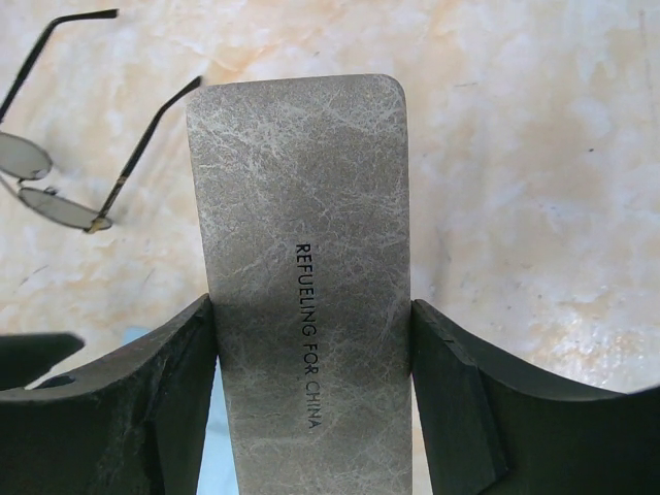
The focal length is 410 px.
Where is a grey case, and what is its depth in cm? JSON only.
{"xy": [301, 159], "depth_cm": 11.8}
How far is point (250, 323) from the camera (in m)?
0.13
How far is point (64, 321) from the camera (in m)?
0.35
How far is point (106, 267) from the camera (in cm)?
33.3
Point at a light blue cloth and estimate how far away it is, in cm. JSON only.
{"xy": [219, 471], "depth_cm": 29.2}
